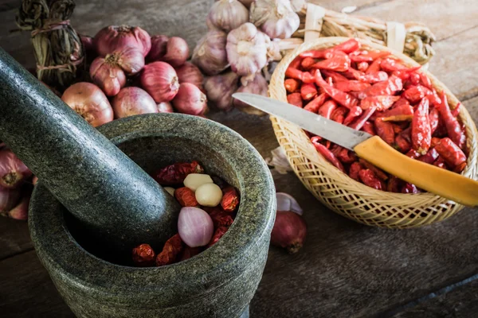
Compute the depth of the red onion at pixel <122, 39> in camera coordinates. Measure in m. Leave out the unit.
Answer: 0.577
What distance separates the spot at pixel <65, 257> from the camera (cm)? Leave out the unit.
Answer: 38.6
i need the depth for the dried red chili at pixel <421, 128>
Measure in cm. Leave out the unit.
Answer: 53.6
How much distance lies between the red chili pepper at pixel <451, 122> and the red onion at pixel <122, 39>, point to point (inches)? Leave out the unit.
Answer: 11.2
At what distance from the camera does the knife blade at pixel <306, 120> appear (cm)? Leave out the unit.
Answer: 52.8
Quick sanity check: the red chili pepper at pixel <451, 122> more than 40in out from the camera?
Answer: nope
